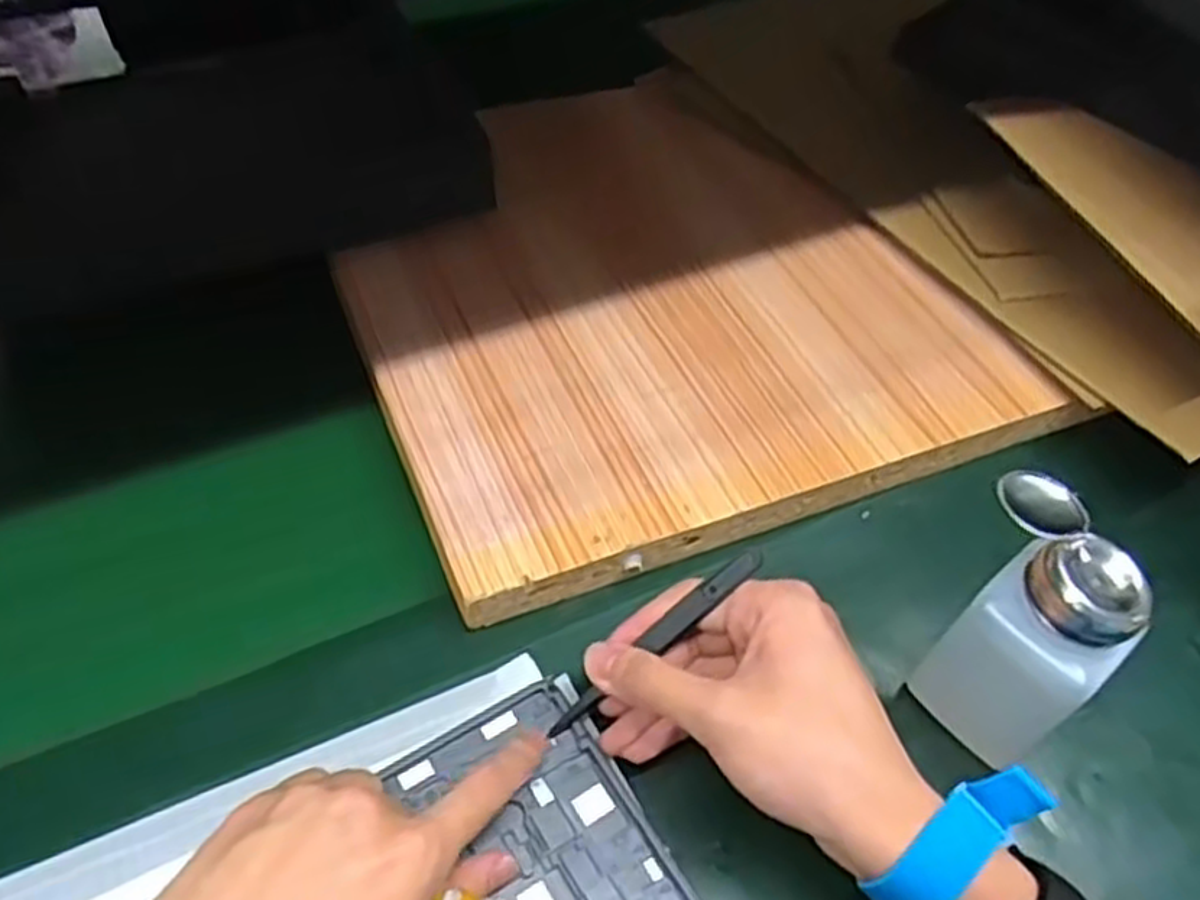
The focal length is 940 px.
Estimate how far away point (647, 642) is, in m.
0.362
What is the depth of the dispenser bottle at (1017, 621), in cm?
37.7
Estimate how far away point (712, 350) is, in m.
0.530
